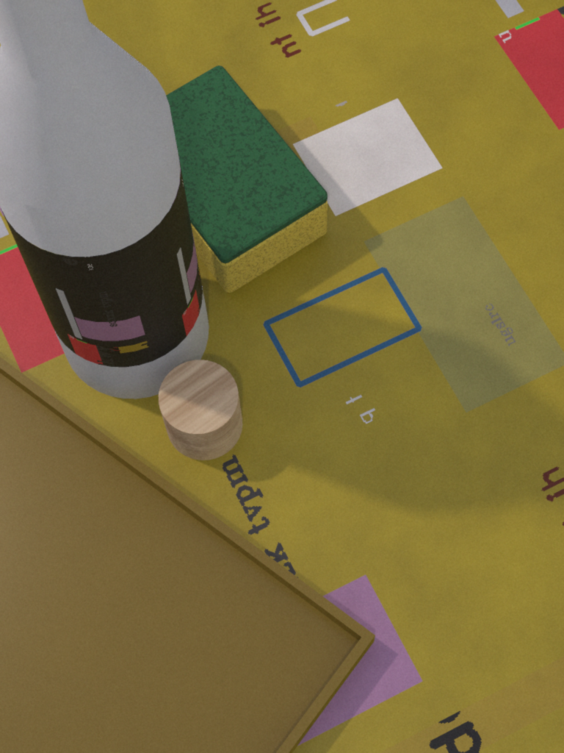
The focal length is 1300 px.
How far does the sponge at (241, 181) sit from the cylinder at (201, 409)? Answer: 12.5 centimetres
Looking at this photo, what's the depth of the sponge at (241, 181)? Answer: 66.2 centimetres
Checking: how far is the cylinder at (201, 409) from my camera right now? Answer: 61.6 centimetres
Estimate depth: the point at (291, 308). Answer: 67.7 centimetres
the camera and the point at (136, 398) more than 100 centimetres apart? Answer yes or no. Answer: no
Would you say the point at (189, 523) lies more than 150 centimetres from where the camera is? Answer yes or no. Answer: no
